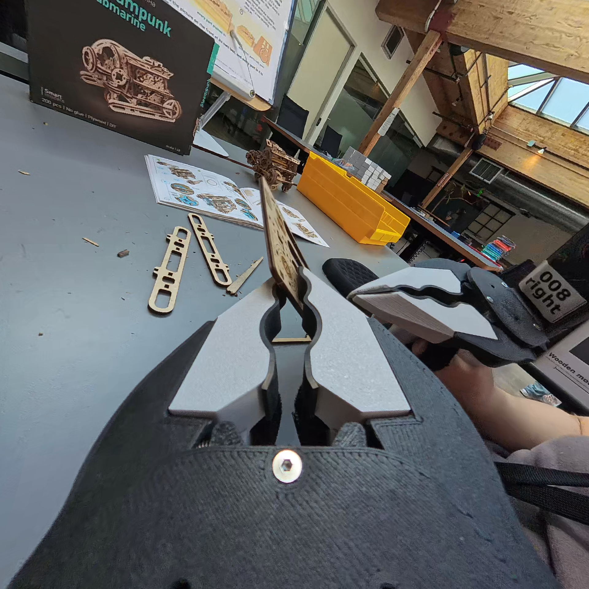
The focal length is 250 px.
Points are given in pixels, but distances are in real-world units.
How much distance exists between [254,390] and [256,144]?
539.2cm

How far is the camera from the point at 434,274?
18.6 centimetres

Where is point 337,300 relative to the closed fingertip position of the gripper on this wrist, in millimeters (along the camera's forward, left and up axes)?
(-47, -19, -17)

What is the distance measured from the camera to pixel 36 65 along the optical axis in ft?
0.956

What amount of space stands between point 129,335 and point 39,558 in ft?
0.425

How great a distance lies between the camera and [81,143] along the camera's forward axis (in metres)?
0.295

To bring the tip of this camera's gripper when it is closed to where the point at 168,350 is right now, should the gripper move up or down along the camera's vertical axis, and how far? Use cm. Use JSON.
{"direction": "down", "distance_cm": 5.1}

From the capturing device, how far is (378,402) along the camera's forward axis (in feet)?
0.216

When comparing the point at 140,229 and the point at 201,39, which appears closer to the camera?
the point at 140,229

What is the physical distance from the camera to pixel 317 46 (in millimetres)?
4130

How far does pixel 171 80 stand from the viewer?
363mm

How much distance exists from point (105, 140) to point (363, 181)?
3.430m

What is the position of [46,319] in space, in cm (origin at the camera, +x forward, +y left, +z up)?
(13.7, 13.8, -1.4)

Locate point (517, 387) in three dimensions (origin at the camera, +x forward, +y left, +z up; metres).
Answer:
(0.516, -0.467, -0.194)

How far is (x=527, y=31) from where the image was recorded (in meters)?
3.062

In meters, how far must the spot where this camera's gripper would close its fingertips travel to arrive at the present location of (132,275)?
0.130

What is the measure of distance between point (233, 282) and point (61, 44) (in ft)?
1.164

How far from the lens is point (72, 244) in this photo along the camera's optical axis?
0.183 metres

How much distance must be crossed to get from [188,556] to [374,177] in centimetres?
387.8

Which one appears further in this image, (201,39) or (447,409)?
(201,39)

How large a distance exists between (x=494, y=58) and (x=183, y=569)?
24.785ft

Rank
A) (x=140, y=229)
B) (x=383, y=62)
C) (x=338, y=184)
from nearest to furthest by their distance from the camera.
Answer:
(x=140, y=229), (x=338, y=184), (x=383, y=62)

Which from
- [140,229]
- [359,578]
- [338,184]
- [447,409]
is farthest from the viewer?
[338,184]

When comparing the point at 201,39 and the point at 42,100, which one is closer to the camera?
the point at 42,100

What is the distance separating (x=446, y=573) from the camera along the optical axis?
0.124ft

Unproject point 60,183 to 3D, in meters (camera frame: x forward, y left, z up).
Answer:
(0.225, 0.213, 0.101)

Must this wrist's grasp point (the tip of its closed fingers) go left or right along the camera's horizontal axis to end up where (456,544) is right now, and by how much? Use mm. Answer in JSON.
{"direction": "right", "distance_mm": 27}
